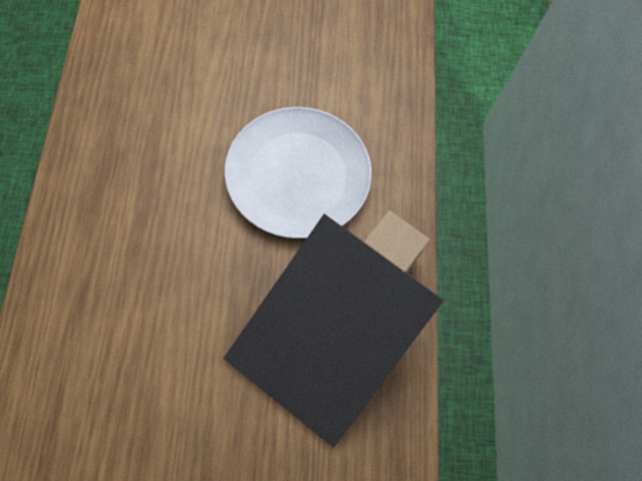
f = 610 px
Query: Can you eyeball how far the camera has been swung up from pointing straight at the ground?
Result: approximately 21°
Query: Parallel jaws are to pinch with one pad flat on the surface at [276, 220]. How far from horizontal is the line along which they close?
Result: approximately 68°
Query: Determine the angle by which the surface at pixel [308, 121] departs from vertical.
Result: approximately 66°
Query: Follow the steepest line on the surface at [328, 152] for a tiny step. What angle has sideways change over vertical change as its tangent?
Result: approximately 90°
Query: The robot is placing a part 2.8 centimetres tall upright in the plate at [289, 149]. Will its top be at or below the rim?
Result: no
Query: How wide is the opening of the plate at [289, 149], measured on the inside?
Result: approximately 19.2 centimetres
